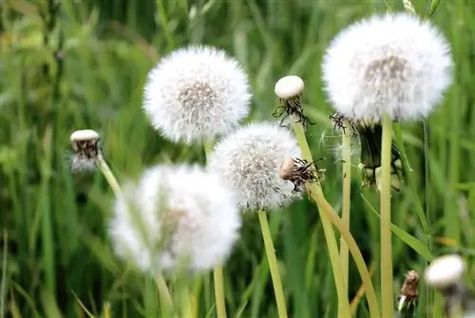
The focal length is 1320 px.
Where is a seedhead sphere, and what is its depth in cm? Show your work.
Pixel: (175, 220)
Endpoints: (109, 227), (239, 215)
Apparent size = sqrt((239 - 109)^2 + (227 - 215)^2) = 131 px
Real size: about 4.4 cm
Depth = focal length * real size / apparent size = 1320 * 4.4 / 131 = 44.3 cm
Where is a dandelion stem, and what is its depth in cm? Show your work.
Pixel: (346, 204)
Endpoints: (344, 131), (346, 293)
Apparent size = sqrt((346 - 344)^2 + (293 - 131)^2) = 162 px
Real size: about 6.5 cm
Depth = focal length * real size / apparent size = 1320 * 6.5 / 162 = 53.0 cm
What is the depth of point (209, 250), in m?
0.44
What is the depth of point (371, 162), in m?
0.53
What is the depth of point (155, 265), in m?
0.42
